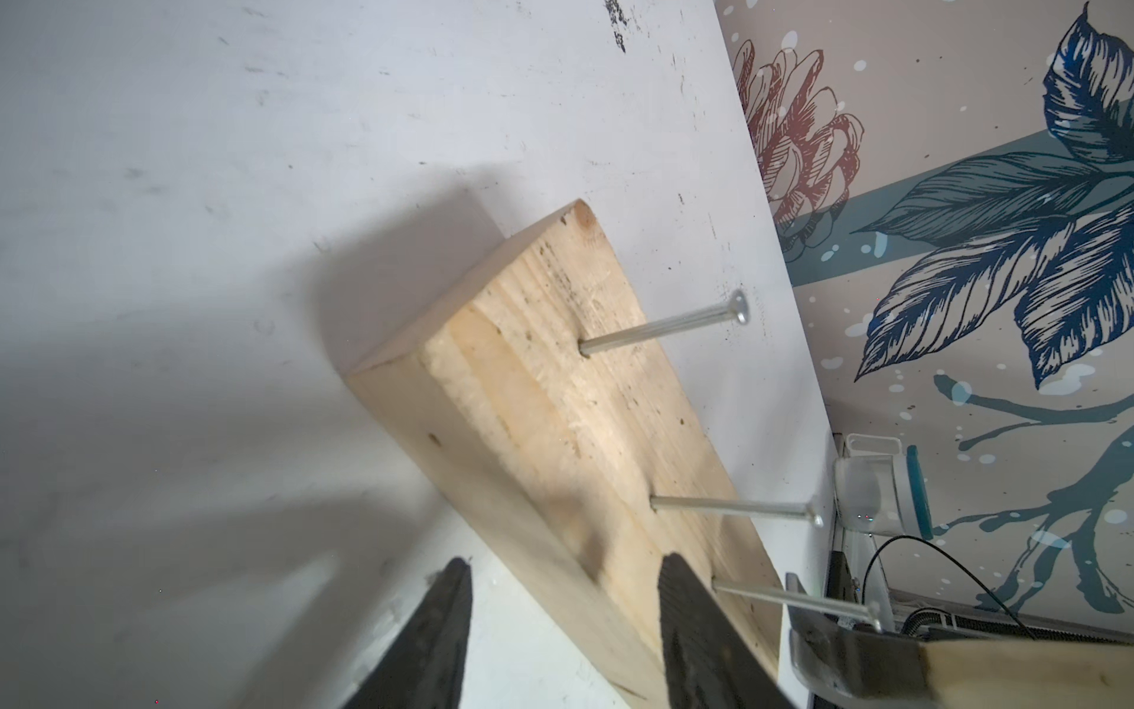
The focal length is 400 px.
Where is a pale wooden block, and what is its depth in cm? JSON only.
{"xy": [553, 399], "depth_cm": 10.1}
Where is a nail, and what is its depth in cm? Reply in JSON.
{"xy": [798, 598], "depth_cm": 13.0}
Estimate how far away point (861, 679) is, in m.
0.148
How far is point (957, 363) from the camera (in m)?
0.480
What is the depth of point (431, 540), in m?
0.112
